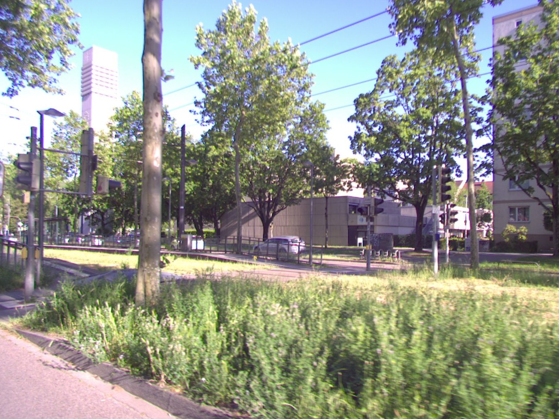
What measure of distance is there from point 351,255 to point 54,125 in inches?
1121

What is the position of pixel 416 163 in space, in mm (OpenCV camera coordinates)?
(9778, -3200, 29950)

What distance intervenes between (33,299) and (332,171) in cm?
3012

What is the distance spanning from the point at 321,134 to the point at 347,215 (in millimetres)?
10103

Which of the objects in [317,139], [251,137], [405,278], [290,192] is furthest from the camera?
[290,192]

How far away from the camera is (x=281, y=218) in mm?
54896

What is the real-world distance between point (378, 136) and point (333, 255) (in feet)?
33.0

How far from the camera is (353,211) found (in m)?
50.2

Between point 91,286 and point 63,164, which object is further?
point 63,164

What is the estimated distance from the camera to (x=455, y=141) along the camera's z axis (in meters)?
31.9

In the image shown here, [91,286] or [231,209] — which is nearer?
[91,286]

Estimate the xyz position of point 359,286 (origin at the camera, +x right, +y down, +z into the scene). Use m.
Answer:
(2.05, 1.90, 10.71)

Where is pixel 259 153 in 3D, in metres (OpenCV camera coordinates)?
(-1.77, -5.22, 41.15)

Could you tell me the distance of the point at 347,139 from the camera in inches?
1426

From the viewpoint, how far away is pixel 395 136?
31728mm

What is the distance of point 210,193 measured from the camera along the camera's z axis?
5167cm

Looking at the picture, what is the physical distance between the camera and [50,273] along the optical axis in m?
11.5

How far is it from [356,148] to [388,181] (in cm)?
497

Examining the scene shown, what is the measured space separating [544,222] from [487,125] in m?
14.1

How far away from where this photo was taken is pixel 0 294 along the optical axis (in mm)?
10556

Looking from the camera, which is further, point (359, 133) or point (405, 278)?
point (359, 133)

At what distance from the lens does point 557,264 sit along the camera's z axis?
2113 cm

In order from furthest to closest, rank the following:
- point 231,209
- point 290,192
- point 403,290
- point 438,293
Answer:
point 231,209, point 290,192, point 403,290, point 438,293
